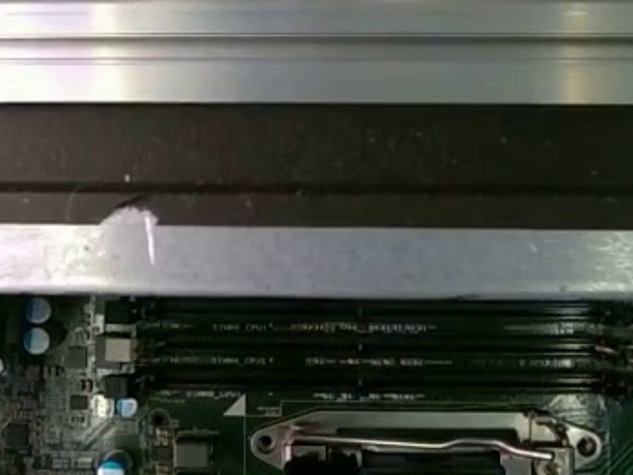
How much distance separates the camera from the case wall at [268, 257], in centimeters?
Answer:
around 7.0 cm
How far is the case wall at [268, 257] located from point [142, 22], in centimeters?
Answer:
around 19.6 cm
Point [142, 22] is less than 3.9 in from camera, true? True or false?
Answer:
false
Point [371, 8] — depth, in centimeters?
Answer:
around 24.4 cm
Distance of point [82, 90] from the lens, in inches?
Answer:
around 9.5 in
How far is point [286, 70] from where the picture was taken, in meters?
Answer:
around 0.244 m
